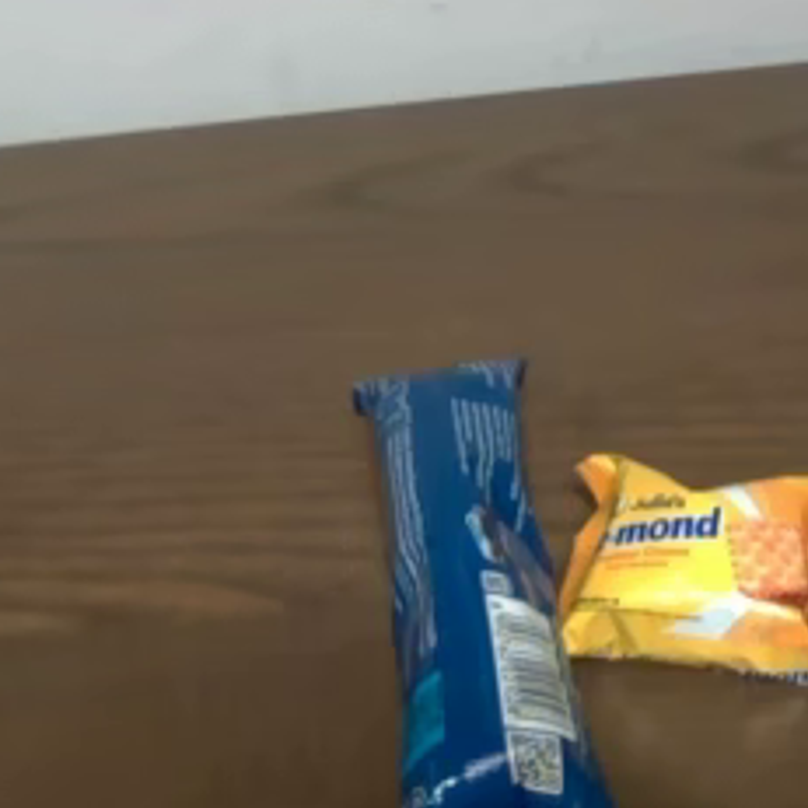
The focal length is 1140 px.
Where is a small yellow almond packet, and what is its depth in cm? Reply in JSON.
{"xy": [694, 571], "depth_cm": 27.8}
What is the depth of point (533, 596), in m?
0.267
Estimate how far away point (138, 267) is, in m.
0.491
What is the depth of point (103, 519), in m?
0.358
